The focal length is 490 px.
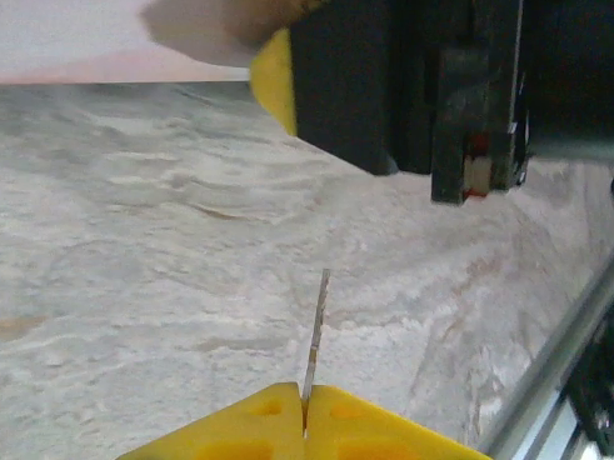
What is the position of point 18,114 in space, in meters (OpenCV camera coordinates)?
(-0.102, -0.041, 0.170)

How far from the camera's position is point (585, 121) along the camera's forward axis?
13.1 cm

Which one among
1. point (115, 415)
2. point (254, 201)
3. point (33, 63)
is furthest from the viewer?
point (254, 201)

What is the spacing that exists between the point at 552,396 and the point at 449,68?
0.341m

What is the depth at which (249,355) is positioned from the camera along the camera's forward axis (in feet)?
0.679

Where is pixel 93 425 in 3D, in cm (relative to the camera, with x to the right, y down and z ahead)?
(-7.1, 6.5, 16.0)

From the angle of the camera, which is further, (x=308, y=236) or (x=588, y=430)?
(x=588, y=430)

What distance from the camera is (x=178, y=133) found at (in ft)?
0.700

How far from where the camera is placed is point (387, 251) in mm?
287

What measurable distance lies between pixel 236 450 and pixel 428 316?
0.243 m

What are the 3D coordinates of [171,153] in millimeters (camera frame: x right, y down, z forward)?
(-58, -33, 209)

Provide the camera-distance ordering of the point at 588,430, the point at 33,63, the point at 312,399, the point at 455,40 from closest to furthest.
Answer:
the point at 312,399
the point at 455,40
the point at 33,63
the point at 588,430

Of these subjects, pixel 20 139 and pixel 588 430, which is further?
pixel 588 430

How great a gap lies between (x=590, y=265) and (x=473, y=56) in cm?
46.8

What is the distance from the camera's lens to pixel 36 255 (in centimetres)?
16.2

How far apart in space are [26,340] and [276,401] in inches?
4.35

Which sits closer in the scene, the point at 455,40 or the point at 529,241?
the point at 455,40

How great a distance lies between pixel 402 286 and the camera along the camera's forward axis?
0.946ft

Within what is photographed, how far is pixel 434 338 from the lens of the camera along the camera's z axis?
0.296 meters

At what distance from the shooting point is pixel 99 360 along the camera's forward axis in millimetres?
167

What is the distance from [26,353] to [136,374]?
0.037 meters

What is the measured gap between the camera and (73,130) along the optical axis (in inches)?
7.18

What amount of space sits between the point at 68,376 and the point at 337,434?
0.122 metres
